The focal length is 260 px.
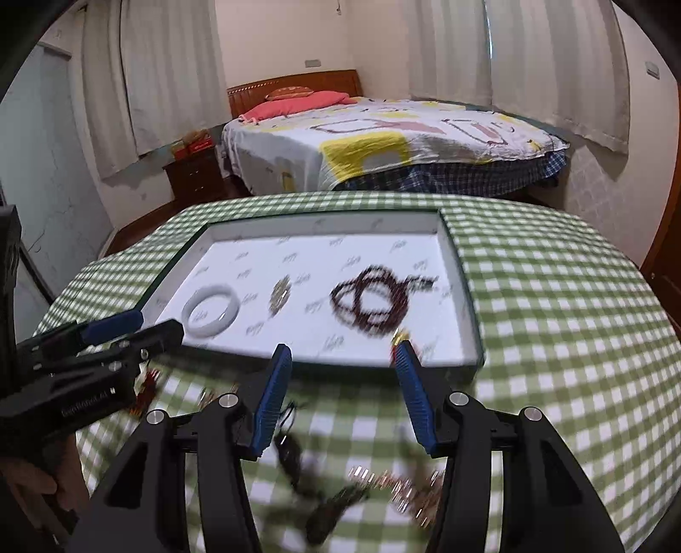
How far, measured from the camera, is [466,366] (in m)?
0.143

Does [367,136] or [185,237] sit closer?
[185,237]

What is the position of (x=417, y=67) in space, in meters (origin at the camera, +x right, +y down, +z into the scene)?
(0.567, -1.676, 1.431)

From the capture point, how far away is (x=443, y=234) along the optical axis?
10.81 inches

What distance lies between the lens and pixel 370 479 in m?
0.127

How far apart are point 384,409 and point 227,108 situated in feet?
8.114

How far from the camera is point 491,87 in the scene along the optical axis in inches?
43.07

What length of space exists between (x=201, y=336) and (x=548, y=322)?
0.332 m

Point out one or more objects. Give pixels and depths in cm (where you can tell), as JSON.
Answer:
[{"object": "silver bracelet", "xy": [278, 294]}, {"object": "white bangle", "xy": [211, 310]}, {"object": "shallow white box", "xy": [323, 230], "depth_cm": 32.9}, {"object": "dark red bead string", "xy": [371, 303]}]

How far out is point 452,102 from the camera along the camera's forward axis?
1.383 metres

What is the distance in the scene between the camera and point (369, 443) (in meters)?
0.146

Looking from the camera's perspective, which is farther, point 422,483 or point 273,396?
point 422,483

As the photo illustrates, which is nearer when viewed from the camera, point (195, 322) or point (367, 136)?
point (195, 322)

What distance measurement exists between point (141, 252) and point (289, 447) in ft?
1.541

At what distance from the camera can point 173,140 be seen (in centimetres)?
162.3

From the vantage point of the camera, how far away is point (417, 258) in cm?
27.7

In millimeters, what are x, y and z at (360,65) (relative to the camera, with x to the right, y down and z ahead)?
(173, -2291, 2006)

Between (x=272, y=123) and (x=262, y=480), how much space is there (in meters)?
1.543
